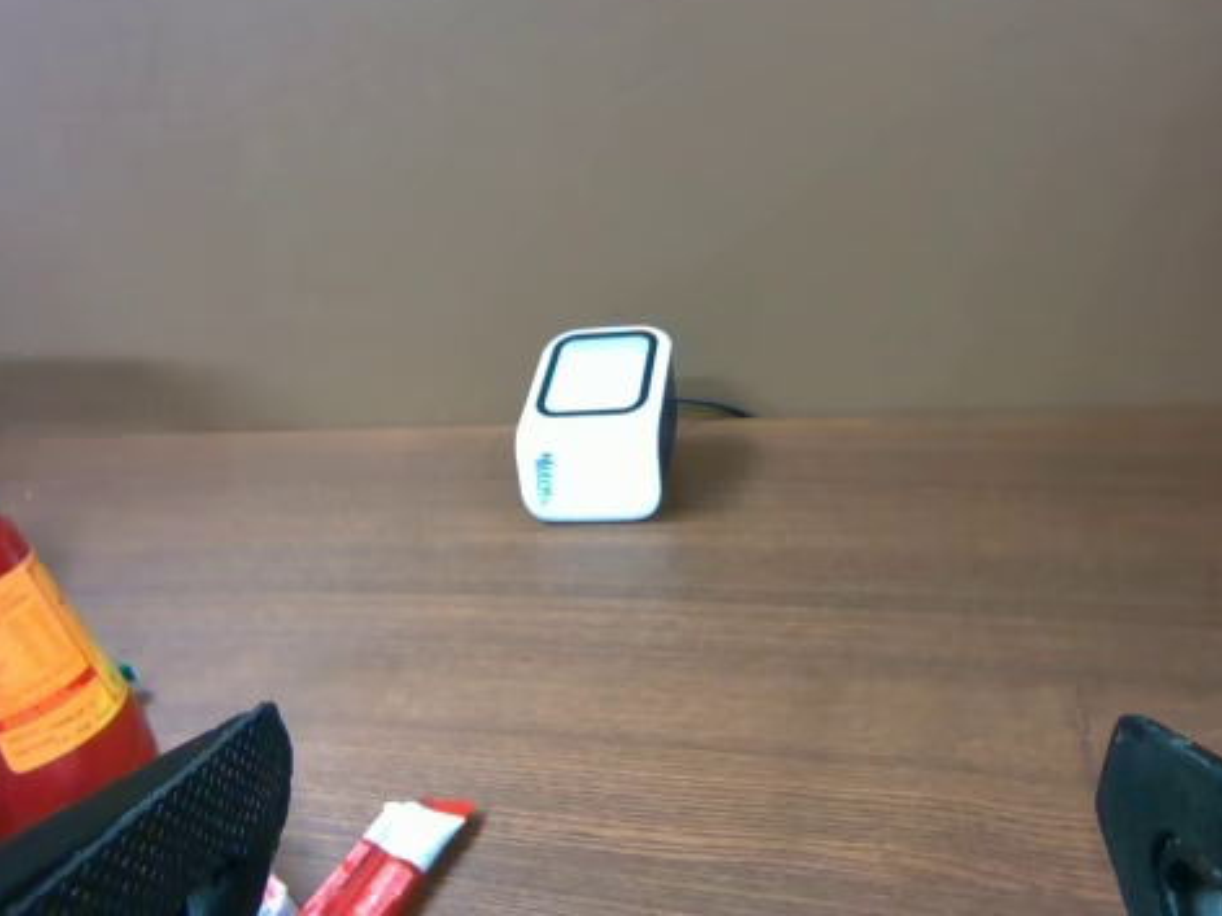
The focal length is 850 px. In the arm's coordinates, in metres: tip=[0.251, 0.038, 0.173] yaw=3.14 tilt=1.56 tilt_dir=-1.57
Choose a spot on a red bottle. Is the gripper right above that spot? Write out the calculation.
Red bottle: pixel (32, 709)
Spot straight below the gripper: below the picture
Error right in the picture ~ -0.253 m
Error up in the picture ~ 0.160 m
Picture right, in the arm's axes = (cos(yaw), sin(yaw)) = (cos(3.14), sin(3.14)) = (-1.000, 0.002)
Picture up, in the arm's axes = (-sin(yaw), cos(yaw)) = (-0.002, -1.000)
Move = error right * picture right + error up * picture up = -0.253 * (-1.000, 0.002) + 0.160 * (-0.002, -1.000) = (0.253, -0.161) m
Goal = tip + move = (0.251, 0.038) + (0.253, -0.161) = (0.504, -0.123) m
Distance to move = sqrt(0.253**2 + (-0.161)**2) = 0.300 m
Lined up (within 0.02 m)? 0.300 >= 0.02, so no
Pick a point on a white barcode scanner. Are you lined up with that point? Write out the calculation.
White barcode scanner: pixel (595, 424)
Spot straight below the gripper: below the picture
Error right in the picture ~ -0.075 m
Error up in the picture ~ 0.395 m
Picture right, in the arm's axes = (cos(yaw), sin(yaw)) = (cos(3.14), sin(3.14)) = (-1.000, 0.002)
Picture up, in the arm's axes = (-sin(yaw), cos(yaw)) = (-0.002, -1.000)
Move = error right * picture right + error up * picture up = -0.075 * (-1.000, 0.002) + 0.395 * (-0.002, -1.000) = (0.074, -0.395) m
Goal = tip + move = (0.251, 0.038) + (0.074, -0.395) = (0.325, -0.357) m
Distance to move = sqrt(0.074**2 + (-0.395)**2) = 0.402 m
Lined up (within 0.02 m)? 0.402 >= 0.02, so no
